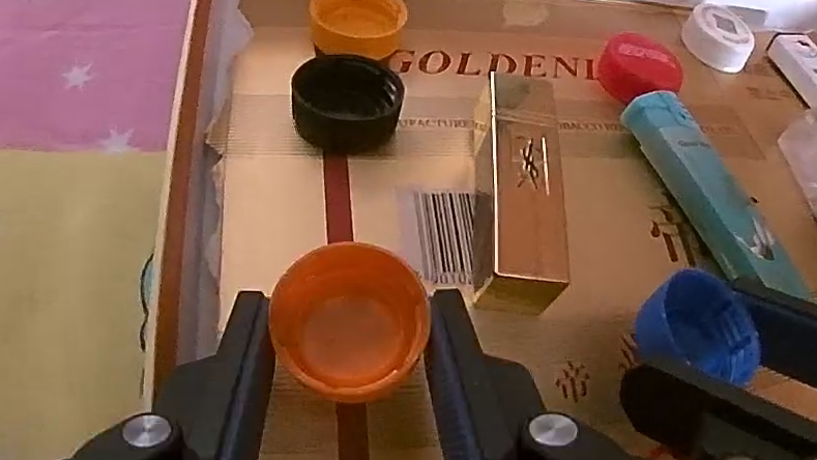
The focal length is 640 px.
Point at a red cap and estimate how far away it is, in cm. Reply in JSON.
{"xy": [637, 63], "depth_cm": 19.6}
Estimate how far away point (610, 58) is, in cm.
20.0
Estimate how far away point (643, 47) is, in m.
0.201
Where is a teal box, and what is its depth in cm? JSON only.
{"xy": [671, 138], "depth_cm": 17.0}
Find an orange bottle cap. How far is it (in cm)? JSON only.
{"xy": [349, 17], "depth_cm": 20.0}
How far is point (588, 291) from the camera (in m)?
0.152
